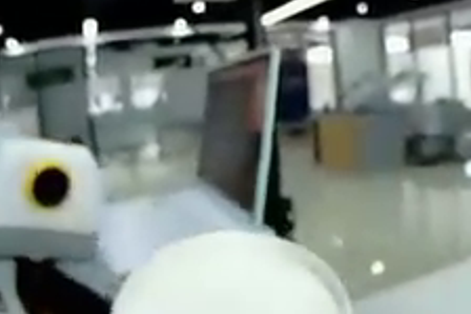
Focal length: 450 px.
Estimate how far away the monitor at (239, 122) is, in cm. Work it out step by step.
Actual size ≈ 21.1 cm
Endpoints: (231, 198), (247, 55)
Size in the image = √((247 − 231)² + (198 − 55)²) = 144 px
Distance = focal length × actual size / size in the image = 450 × 21.1 / 144 = 65.9 cm
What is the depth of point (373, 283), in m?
2.614
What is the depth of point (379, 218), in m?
3.759
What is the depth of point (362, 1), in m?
5.285
